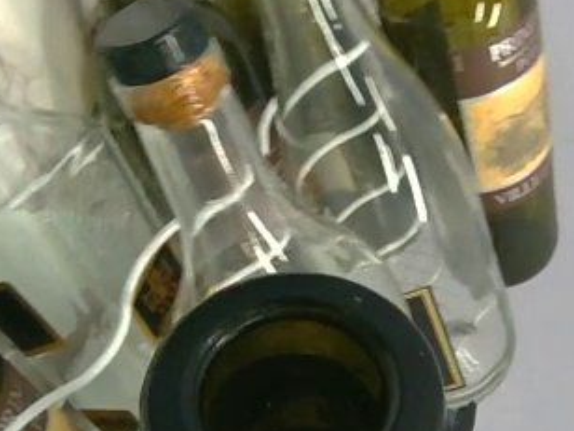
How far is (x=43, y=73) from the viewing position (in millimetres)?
352

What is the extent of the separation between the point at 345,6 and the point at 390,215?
0.274 feet

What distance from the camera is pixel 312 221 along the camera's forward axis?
0.26m

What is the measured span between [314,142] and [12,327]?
0.14 meters

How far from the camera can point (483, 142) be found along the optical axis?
0.36 metres

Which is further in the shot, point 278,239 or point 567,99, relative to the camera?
point 567,99

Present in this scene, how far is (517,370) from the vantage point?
1.759ft

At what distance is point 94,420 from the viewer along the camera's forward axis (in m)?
0.34

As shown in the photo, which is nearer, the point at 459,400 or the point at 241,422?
the point at 241,422

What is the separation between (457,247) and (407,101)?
2.94 inches

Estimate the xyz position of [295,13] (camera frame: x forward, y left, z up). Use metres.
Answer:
(0.273, -0.004, 0.071)

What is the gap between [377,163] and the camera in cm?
29.6

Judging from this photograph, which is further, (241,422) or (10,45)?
(10,45)

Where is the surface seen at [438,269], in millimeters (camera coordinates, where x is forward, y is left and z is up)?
(325, -68, -24)

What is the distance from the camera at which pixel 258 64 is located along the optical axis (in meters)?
0.33

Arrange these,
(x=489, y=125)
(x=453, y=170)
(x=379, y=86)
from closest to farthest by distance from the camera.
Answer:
(x=379, y=86) → (x=453, y=170) → (x=489, y=125)

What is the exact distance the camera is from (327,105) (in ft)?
0.93

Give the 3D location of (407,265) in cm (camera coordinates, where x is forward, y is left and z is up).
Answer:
(31.4, -5.2, -2.2)

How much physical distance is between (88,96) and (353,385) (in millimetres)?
299

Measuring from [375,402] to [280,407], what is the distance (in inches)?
0.73

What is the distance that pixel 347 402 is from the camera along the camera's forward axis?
4.23 inches

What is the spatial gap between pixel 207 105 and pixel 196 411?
128 millimetres

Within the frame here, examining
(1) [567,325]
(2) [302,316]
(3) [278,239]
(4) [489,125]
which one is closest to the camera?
(2) [302,316]
